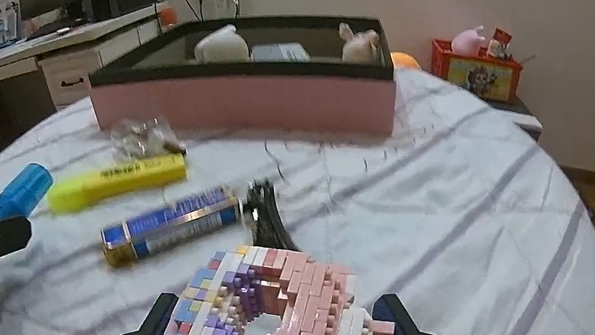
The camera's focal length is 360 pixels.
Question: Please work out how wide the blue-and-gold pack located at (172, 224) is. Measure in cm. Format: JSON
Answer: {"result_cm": 2.1}

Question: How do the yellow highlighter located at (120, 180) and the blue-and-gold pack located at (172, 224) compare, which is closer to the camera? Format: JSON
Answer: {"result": "blue-and-gold pack"}

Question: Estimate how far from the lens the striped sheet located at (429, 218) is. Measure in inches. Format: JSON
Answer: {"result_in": 7.4}

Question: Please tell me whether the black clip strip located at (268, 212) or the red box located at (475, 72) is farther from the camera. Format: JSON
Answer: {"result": "red box"}

